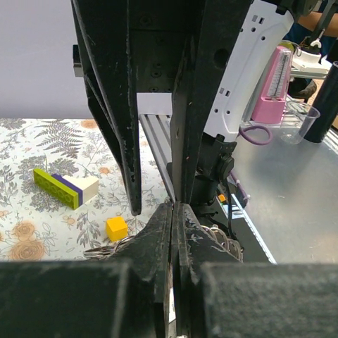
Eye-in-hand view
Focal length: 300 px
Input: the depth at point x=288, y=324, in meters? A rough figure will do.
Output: Around 0.03 meters.
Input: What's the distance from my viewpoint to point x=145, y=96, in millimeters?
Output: Close to 789 millimeters.
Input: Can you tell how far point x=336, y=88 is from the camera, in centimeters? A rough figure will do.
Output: That's 75 centimeters.
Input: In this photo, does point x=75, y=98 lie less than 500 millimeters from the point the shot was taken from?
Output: no
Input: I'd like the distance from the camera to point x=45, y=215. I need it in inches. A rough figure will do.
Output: About 19 inches from the camera.
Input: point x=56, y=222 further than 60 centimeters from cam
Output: no
